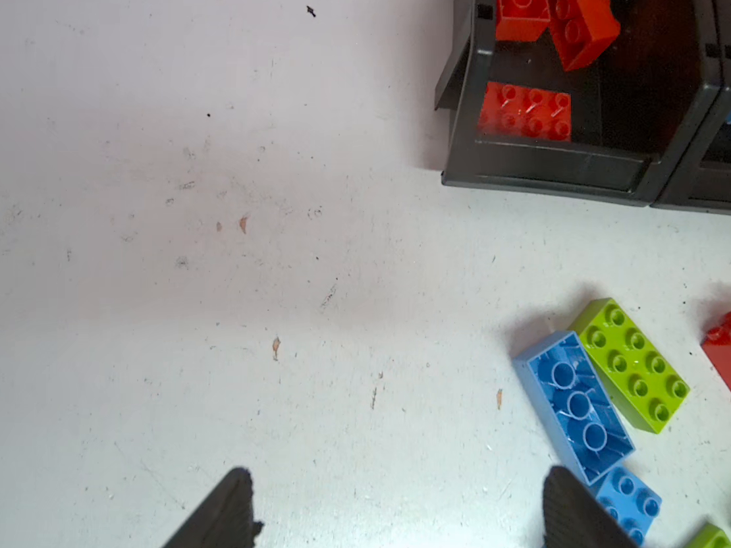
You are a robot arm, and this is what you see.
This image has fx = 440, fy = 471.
Tool tip moves 2 inches along its heading. Still short of the blue lego @ (573, 404) afterwards? Yes or no?
=> Yes
The blue lego @ (573, 404), left of the hand or right of it? Reply in plain English.
=> Right, as far as I can tell.
